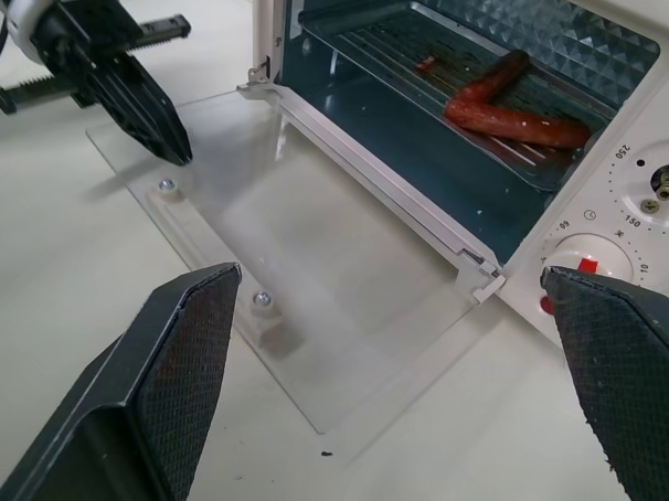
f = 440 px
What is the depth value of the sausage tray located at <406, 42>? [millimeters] 394 millimetres
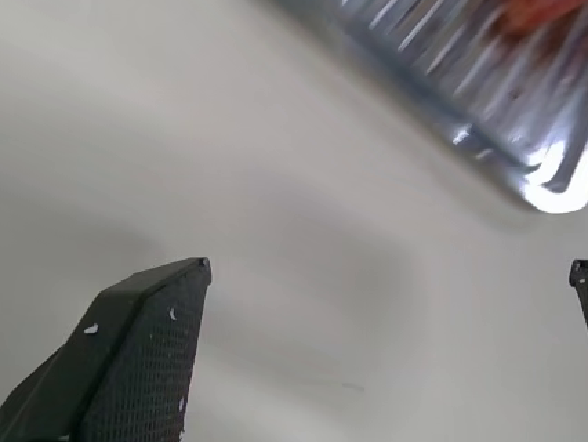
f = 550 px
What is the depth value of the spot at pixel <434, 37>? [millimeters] 187 millimetres
